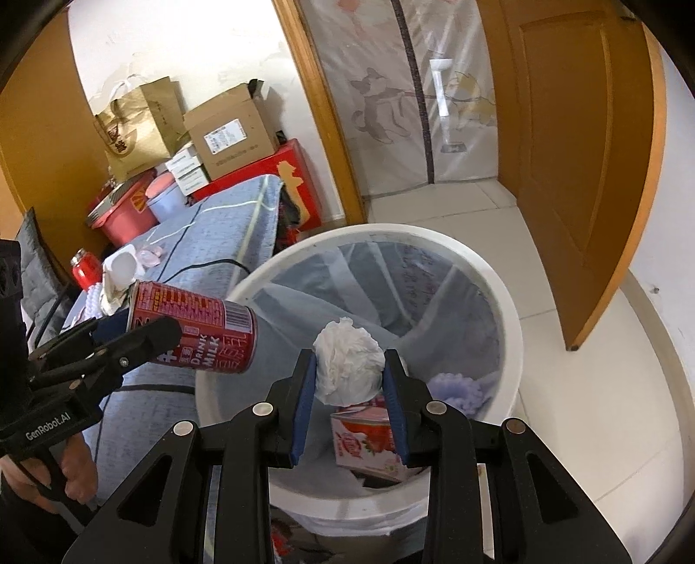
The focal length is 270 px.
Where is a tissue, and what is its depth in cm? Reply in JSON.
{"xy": [351, 361], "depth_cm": 10.8}
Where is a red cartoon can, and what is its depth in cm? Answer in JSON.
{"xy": [218, 341], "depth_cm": 14.7}
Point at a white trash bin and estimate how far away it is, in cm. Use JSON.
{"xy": [416, 283], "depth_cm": 26.6}
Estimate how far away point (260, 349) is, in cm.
24.5
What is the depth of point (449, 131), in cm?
105.8
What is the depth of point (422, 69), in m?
0.834
